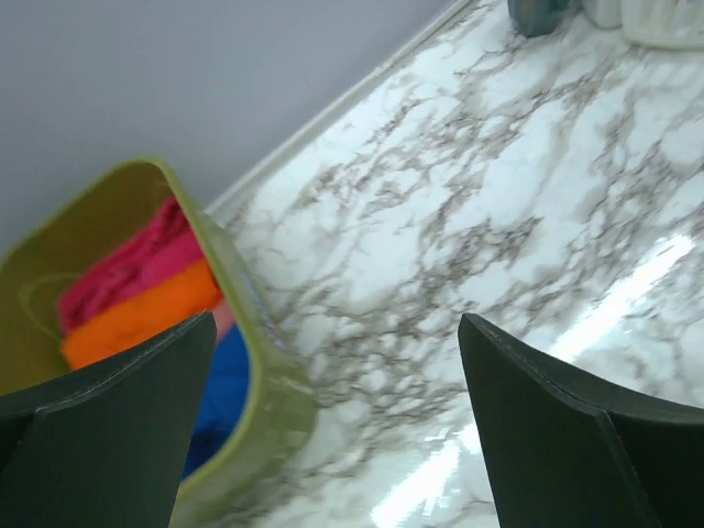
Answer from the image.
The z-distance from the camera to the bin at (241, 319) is 35.2 cm.
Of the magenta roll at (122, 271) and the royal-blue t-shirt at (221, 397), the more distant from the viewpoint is the magenta roll.
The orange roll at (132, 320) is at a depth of 51.6 cm.
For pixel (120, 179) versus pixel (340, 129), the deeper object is pixel (340, 129).
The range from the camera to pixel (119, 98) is 50.1 cm.
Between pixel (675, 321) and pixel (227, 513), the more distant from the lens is pixel (227, 513).
